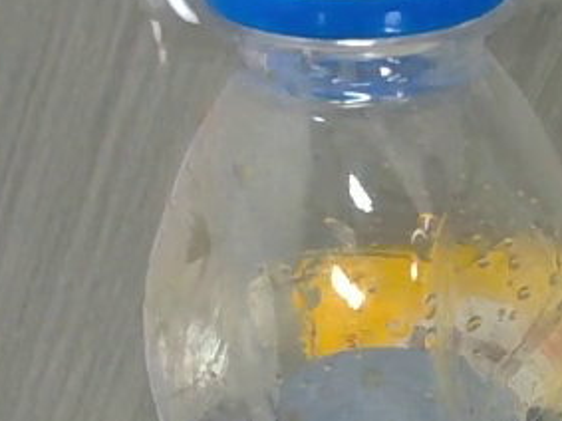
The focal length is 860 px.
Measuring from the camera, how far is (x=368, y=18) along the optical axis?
0.248 feet

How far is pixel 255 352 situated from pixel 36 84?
1.099ft

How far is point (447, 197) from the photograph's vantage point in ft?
0.267

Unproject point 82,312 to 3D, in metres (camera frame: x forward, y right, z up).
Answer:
(0.399, -0.088, -0.047)

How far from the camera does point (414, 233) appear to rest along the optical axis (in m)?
0.081

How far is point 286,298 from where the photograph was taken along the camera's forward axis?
0.084 metres

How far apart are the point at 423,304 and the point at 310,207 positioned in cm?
1.4

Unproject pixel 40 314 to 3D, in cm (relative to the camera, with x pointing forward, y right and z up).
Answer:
(41.1, -10.9, -4.9)

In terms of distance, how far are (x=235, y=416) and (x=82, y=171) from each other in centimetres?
31.4

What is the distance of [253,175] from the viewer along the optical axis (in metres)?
0.084

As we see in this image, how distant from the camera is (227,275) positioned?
87 mm

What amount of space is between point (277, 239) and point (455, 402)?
0.080 ft

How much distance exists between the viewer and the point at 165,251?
0.095 metres

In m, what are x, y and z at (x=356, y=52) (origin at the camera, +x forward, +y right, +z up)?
(0.077, 0.007, 0.014)

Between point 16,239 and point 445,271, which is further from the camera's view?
point 16,239

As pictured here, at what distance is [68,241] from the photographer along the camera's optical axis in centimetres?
39.8

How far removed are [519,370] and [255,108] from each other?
3.9cm

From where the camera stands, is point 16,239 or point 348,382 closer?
point 348,382

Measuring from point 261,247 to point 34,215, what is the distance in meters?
0.339

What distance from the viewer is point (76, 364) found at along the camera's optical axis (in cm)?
40.4
